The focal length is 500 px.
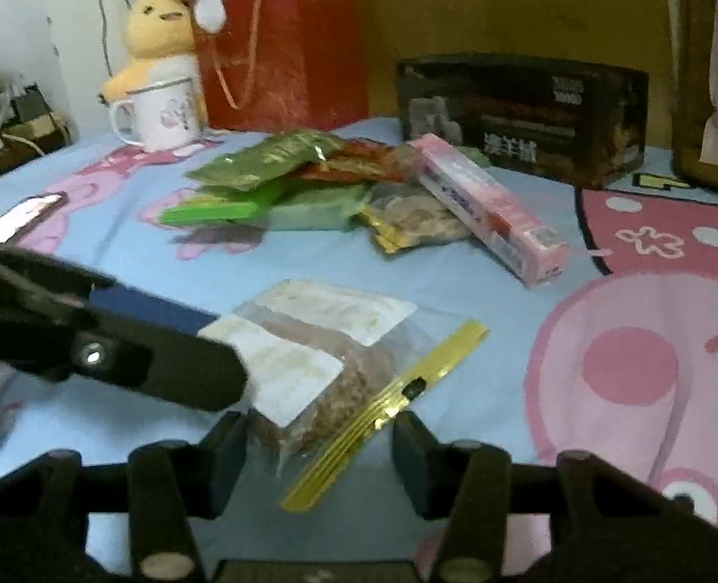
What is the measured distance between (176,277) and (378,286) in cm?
12.3

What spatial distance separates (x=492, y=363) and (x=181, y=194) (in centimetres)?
31.5

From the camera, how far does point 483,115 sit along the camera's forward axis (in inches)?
14.93

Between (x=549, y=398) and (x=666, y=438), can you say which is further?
(x=549, y=398)

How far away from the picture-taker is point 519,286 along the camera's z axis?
9.31 inches

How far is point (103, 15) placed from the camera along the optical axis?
0.748m

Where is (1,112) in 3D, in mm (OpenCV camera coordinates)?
(-647, -337, 709)

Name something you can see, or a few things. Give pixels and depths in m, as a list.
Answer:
- pink box (491, 207): 0.243 m
- phone (28, 213): 0.426 m
- mug (166, 115): 0.551 m
- red gift bag (288, 44): 0.493 m
- wooden tray (693, 159): 0.374 m
- black box (524, 112): 0.348 m

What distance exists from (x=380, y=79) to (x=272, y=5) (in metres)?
0.166

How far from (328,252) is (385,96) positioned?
1.229 ft

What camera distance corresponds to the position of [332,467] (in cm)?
13.7

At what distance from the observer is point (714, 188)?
1.043ft

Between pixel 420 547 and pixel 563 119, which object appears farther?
pixel 563 119

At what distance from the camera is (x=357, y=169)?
321 mm

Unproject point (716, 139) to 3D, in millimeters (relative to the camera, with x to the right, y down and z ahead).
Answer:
(331, -139, 361)

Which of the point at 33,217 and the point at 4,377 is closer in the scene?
the point at 4,377

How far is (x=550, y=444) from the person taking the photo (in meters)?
0.157

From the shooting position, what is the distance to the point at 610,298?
217 millimetres
